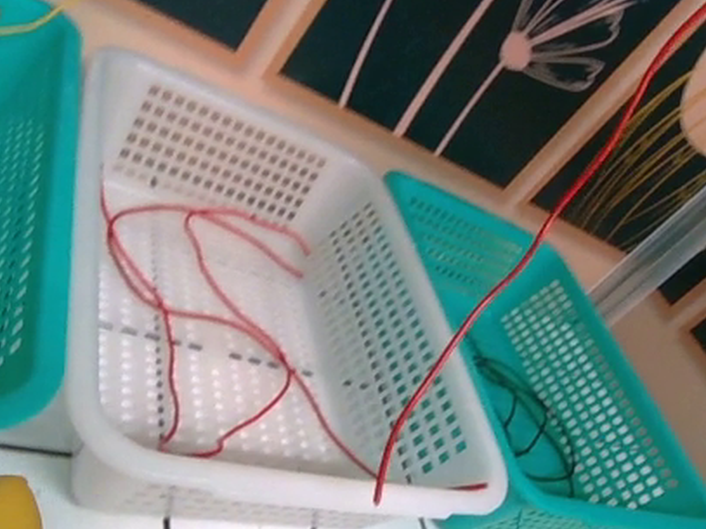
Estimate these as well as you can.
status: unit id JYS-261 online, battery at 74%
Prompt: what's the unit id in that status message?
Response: JYS-261

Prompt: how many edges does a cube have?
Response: a cube has 12 edges.

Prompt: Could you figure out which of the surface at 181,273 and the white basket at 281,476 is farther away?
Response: The surface at 181,273.

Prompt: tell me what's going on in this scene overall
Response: a few perforated baskets sit side by side on a light surface, with thin cables lying in some of them. a red cable hangs in front of the baskets. behind them is a wall or panel with dark sections and plant-like drawings.

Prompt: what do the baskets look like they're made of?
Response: they look like they're made of plastic.

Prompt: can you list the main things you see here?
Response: plastic baskets, thin cables, a patterned backdrop

